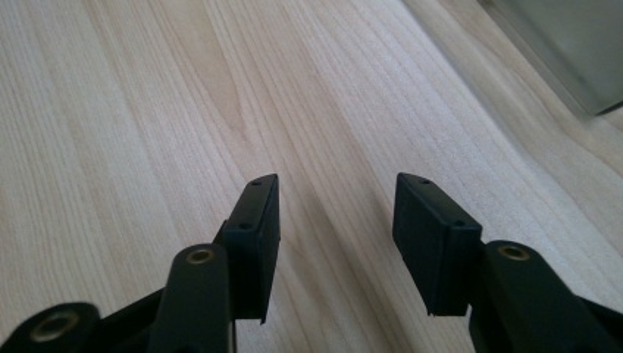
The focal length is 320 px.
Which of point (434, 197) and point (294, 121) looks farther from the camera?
point (294, 121)

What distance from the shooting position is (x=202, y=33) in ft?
0.457

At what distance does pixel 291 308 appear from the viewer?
0.112 meters

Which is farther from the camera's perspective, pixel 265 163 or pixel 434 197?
pixel 265 163

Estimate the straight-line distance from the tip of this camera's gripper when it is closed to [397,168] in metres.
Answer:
0.026

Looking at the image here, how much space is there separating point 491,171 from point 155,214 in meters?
0.128

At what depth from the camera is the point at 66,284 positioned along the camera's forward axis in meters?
0.120

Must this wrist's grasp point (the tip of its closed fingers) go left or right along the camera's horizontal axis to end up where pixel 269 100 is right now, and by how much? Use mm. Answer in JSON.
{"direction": "left", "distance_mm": 26}

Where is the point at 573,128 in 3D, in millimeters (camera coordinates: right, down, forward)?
(97, -18, 118)

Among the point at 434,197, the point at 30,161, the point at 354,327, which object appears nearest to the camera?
the point at 434,197

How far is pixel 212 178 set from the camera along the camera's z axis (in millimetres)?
125

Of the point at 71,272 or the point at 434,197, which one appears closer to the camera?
the point at 434,197

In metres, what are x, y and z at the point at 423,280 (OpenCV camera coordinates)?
(0.027, 0.025, 0.077)

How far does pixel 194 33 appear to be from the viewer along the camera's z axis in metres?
0.140

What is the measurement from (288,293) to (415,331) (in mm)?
45

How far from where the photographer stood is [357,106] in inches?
4.97

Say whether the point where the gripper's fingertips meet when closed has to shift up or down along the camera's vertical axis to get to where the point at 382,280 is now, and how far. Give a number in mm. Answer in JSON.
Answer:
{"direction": "down", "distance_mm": 30}

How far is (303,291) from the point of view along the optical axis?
113 millimetres

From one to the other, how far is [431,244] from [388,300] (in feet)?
0.150

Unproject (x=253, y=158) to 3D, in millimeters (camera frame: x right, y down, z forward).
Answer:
(-22, -7, 125)

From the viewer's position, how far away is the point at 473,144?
0.119 meters

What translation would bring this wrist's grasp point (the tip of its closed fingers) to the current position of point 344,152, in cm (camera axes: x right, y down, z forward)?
(0.4, -1.6, 1.0)

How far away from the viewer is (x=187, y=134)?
130 millimetres

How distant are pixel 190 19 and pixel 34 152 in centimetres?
8.7

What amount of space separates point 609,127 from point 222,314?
0.478ft

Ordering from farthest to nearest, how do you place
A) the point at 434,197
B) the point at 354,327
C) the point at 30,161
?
the point at 30,161
the point at 354,327
the point at 434,197

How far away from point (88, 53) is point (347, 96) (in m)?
0.117
